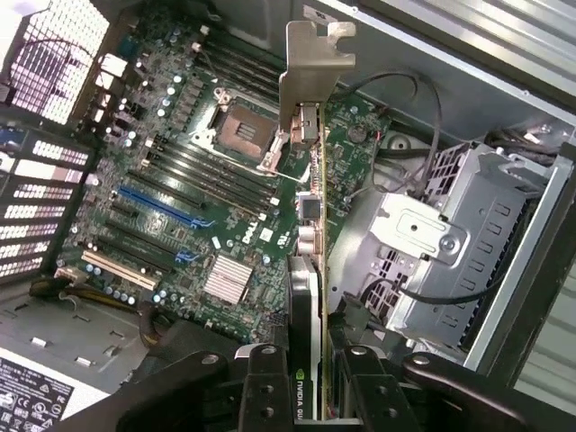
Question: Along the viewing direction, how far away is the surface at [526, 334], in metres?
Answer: around 0.261 metres

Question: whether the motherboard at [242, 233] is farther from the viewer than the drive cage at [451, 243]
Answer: yes

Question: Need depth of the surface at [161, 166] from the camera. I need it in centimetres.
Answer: around 39.3 centimetres

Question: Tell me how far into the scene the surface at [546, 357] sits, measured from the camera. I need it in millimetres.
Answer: around 415 millimetres

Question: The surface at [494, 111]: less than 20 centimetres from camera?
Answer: no

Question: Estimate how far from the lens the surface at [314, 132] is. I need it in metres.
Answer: around 0.142 metres

